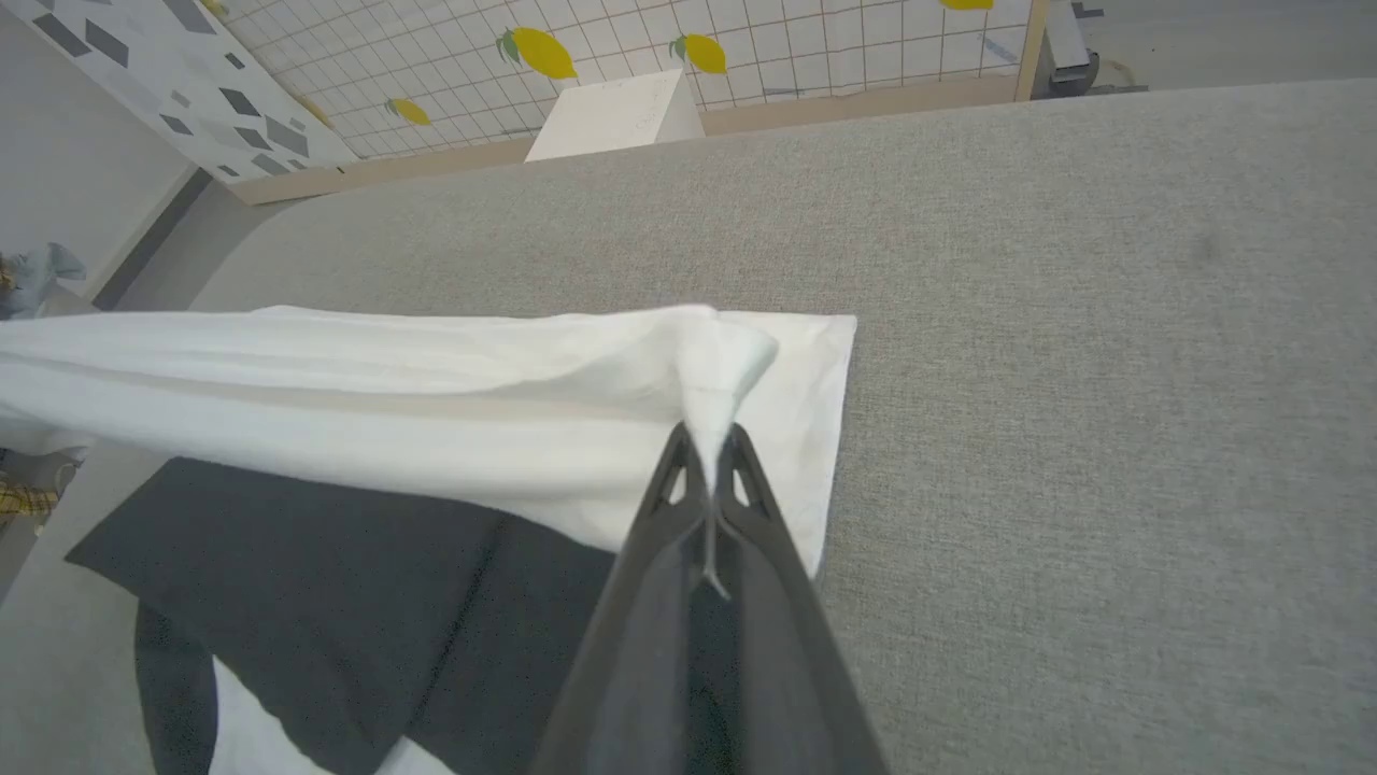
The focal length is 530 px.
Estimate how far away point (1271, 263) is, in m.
0.183
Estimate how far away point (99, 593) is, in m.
0.306
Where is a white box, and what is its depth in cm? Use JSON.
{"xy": [633, 111], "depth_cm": 78.2}
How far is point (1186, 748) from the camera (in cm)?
12.6
